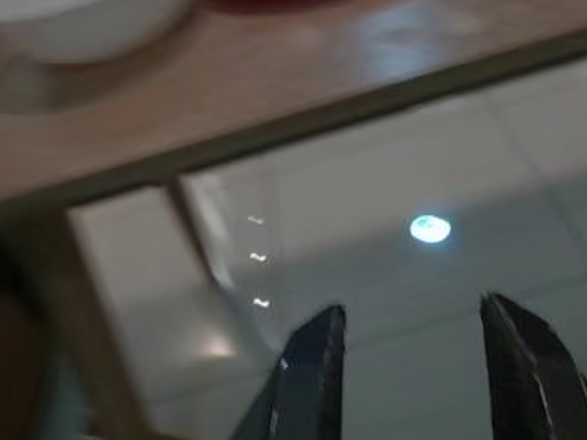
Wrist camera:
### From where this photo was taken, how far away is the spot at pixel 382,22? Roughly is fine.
34 centimeters

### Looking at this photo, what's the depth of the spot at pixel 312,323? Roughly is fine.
10 centimeters

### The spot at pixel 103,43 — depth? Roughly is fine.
36 centimeters

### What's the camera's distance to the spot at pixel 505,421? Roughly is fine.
8 centimeters

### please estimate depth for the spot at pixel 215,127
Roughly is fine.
31 centimeters

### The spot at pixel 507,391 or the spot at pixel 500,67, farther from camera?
The spot at pixel 500,67

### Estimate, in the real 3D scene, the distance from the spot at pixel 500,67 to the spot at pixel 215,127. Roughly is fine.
13 centimeters

